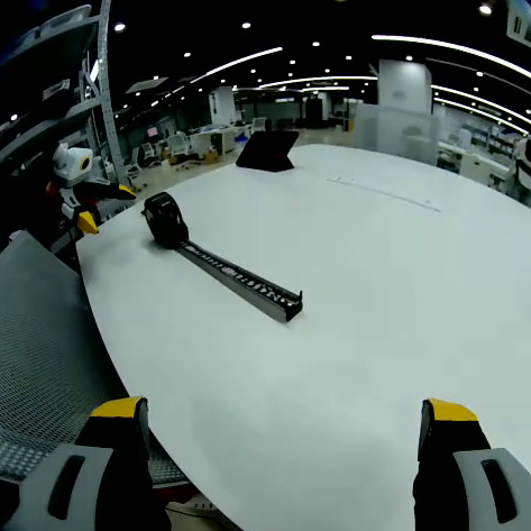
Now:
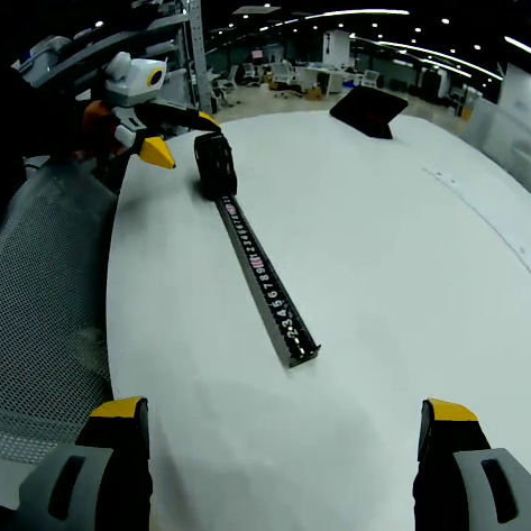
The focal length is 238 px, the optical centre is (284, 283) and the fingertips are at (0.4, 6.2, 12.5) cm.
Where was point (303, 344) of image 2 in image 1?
[288, 300]
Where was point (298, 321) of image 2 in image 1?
[277, 289]
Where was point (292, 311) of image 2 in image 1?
[270, 286]
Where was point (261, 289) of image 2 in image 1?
[240, 284]
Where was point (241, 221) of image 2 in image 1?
[203, 252]
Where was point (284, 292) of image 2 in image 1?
[258, 278]
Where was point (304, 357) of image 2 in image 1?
[294, 308]
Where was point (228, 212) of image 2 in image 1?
[189, 251]
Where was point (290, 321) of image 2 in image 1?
[271, 292]
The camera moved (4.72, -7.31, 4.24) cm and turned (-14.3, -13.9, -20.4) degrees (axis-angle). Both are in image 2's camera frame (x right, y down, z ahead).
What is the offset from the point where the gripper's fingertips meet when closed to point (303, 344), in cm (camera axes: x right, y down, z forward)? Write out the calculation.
In image 1: (288, 300)
Lens distortion: small
With the camera's turn undone = (288, 300) rotated by (14.3, 13.9, 20.4) degrees = (351, 252)
Disparity in y = 252 - 344 = -92 px
Pixels from centre = 252 - 283 = -31 px
Depth = (focal length · move down - pixels from centre · move ahead) / disparity = (238 · (-7.31) - (-31) · 4.24) / (-92) = (-1739.78 - (-131.44)) / (-92) = -1608.34 / (-92) = 17.5 cm
Right of the camera = (x - centre x) · depth / focal length = (303 - 284) · 17.5 / 238 = 1.4 cm
Down from the camera = (y - centre y) · depth / focal length = (344 - 283) · 17.5 / 238 = 4.5 cm
From the fingertips = (right, down, depth) - fingertips = (1.4, 4.5, 17.5) - (0.4, 6.2, 12.5) = (1.0, -1.7, 5.0) cm
Would the fingertips close on that exact spot? no
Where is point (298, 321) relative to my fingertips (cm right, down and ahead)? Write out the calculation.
In image 1: (277, 289)
Lens distortion: small
With the camera's turn undone = (277, 289) rotated by (14.3, 13.9, 20.4) degrees = (344, 237)
Disparity in y = 237 - 321 = -84 px
Pixels from centre = 237 - 283 = -46 px
Depth = (focal length · move down - pixels from centre · move ahead) / disparity = (238 · (-7.31) - (-46) · 4.24) / (-84) = (-1739.78 - (-195.04)) / (-84) = -1544.74 / (-84) = 18.4 cm
Right of the camera = (x - centre x) · depth / focal length = (298 - 284) · 18.4 / 238 = 1.1 cm
Down from the camera = (y - centre y) · depth / focal length = (321 - 283) · 18.4 / 238 = 2.9 cm
From the fingertips = (right, down, depth) - fingertips = (1.1, 2.9, 18.4) - (0.4, 6.2, 12.5) = (0.7, -3.3, 5.9) cm
Would the fingertips close on that exact spot? no
